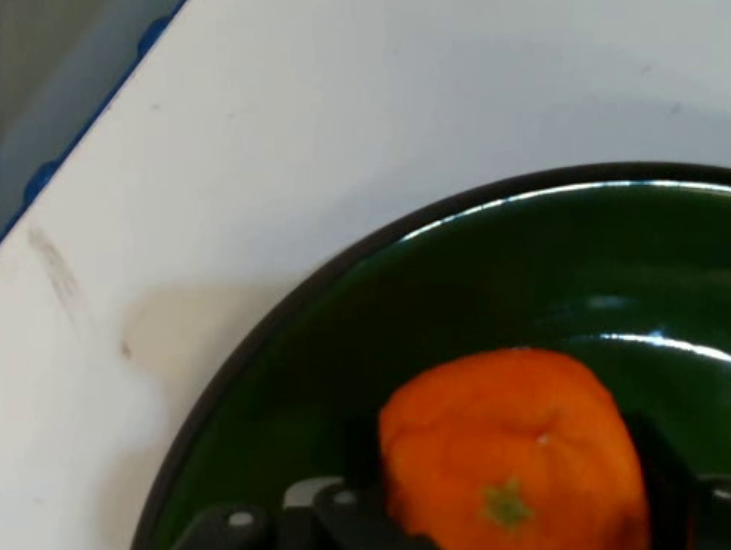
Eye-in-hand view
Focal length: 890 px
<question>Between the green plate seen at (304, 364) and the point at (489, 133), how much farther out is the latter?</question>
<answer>About 35 millimeters</answer>
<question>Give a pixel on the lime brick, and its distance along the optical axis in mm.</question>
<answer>This image doesn't seem to have a lime brick in it.</answer>
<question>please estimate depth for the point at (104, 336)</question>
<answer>About 232 millimeters</answer>
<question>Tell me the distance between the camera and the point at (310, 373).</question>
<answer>About 206 millimeters</answer>
